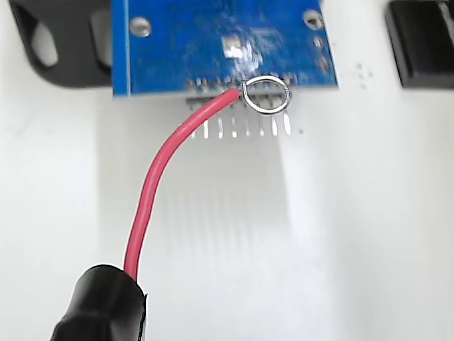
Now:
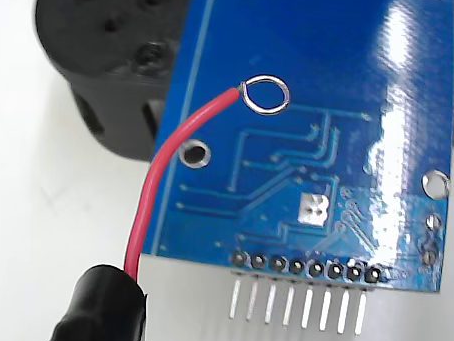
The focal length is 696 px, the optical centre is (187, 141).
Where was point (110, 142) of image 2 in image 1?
[60, 73]
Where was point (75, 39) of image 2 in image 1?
out of view
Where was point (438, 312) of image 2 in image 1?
[346, 144]
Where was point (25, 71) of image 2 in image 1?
out of view
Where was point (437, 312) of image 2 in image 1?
[345, 144]
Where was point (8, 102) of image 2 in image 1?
out of view
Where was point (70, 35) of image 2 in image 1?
out of view
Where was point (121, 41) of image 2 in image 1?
out of view
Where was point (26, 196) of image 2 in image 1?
out of view
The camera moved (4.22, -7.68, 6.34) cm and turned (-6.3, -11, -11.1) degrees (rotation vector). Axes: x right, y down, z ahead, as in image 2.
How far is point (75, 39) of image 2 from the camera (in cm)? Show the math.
Match in image 1: out of view, so can't triangulate
Estimated depth ≈ 22.1 cm
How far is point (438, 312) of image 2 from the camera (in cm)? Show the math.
Match in image 1: (346, 144)
Lens distortion: too large to triangulate
Estimated depth ≈ 23.7 cm
